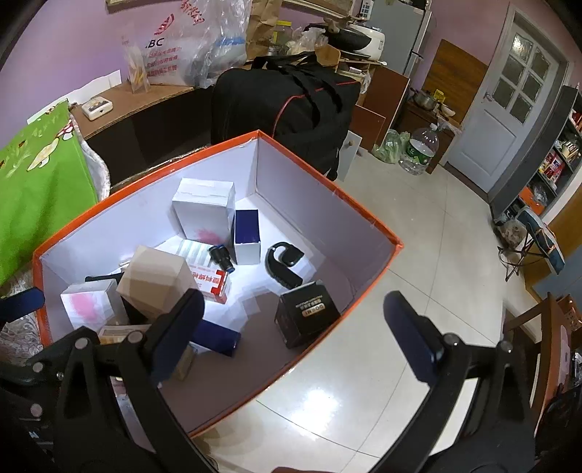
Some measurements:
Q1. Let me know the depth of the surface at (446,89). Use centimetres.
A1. Depth: 138.7 cm.

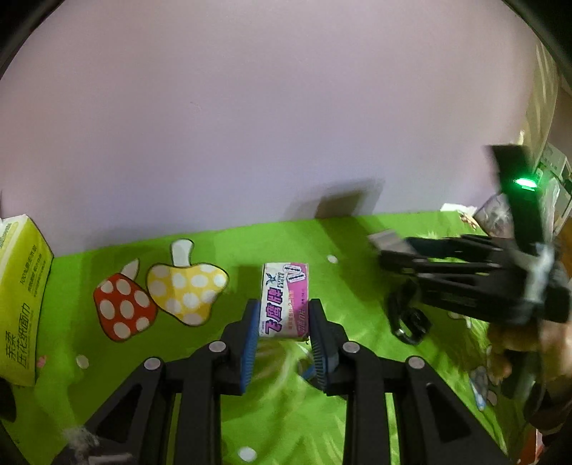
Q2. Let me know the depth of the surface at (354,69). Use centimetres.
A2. Depth: 12.6 cm.

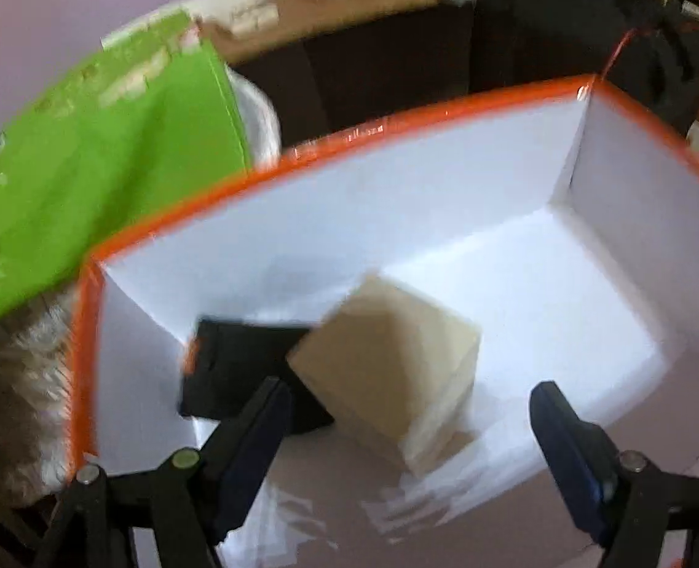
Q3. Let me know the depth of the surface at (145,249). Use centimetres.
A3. Depth: 18.8 cm.

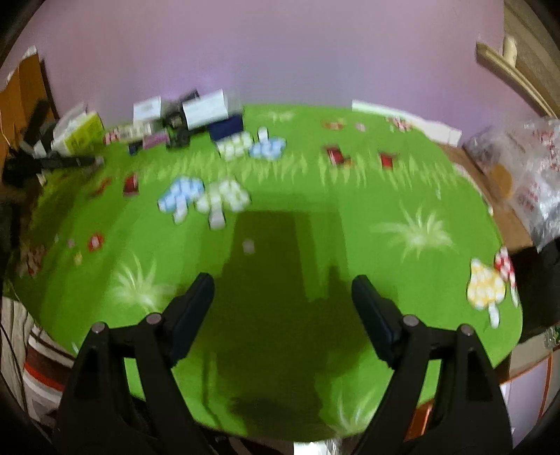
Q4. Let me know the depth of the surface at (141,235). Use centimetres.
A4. Depth: 17.7 cm.

